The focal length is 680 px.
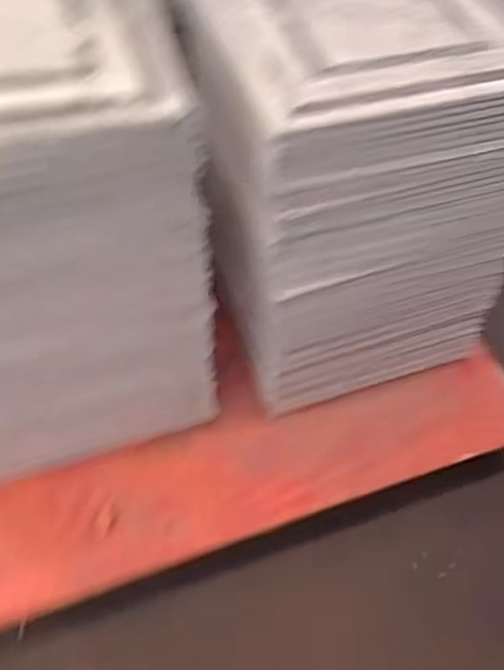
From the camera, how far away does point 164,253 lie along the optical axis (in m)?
0.864

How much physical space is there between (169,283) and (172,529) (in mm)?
425

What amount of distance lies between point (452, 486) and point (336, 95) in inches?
30.76

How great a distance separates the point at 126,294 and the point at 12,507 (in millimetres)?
463

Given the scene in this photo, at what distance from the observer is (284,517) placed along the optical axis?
3.678 ft

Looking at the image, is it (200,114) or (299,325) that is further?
(299,325)

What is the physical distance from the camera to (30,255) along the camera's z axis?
78.8 centimetres

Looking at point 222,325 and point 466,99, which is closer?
point 466,99

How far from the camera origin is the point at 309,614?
120.9cm

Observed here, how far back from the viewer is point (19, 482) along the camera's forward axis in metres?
1.147

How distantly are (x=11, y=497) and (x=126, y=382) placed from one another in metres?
0.312

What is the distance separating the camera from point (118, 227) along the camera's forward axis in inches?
31.66

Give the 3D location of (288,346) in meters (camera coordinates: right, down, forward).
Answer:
(0.057, 0.018, 1.053)

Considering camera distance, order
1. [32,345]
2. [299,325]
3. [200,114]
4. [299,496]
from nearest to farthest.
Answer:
[200,114]
[32,345]
[299,325]
[299,496]

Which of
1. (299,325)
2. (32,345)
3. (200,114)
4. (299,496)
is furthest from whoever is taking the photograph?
(299,496)

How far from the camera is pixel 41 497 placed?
3.712ft

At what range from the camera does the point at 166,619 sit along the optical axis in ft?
3.830

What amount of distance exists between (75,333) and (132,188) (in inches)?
9.00

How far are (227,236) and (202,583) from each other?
599 mm

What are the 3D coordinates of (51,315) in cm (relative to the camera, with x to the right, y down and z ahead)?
(-24.9, -2.5, 86.1)

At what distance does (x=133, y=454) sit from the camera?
1183 mm

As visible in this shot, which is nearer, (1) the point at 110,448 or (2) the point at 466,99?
(2) the point at 466,99

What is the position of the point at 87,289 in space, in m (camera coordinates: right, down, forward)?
(-0.204, -0.057, 0.857)
